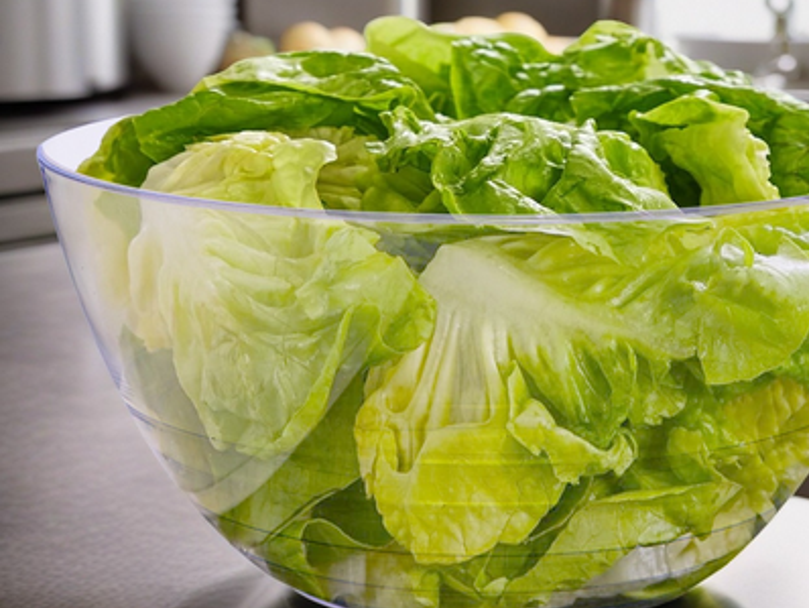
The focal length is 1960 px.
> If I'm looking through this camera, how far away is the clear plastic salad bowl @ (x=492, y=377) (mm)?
about 559 millimeters
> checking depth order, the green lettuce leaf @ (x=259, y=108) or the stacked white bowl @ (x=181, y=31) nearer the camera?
the green lettuce leaf
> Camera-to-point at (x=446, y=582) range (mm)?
about 591 millimeters
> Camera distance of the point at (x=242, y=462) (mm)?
about 590 millimeters
